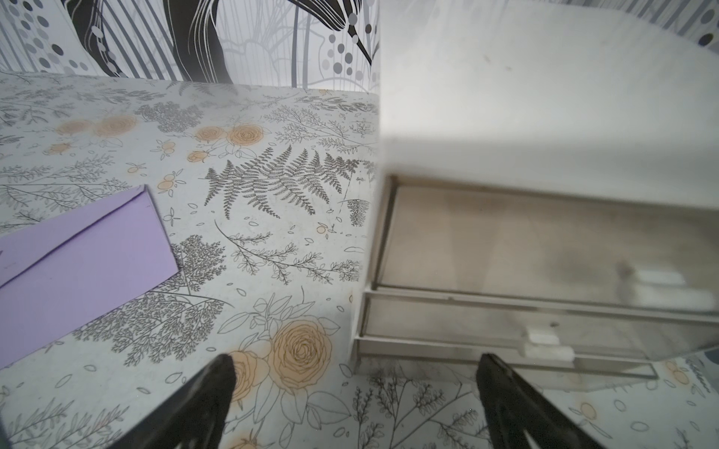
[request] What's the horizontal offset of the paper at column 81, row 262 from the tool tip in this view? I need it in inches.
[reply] 8.1 inches to the left.
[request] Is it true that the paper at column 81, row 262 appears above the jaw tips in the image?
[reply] Yes.
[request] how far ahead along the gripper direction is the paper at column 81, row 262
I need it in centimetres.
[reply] Approximately 9.1 centimetres.
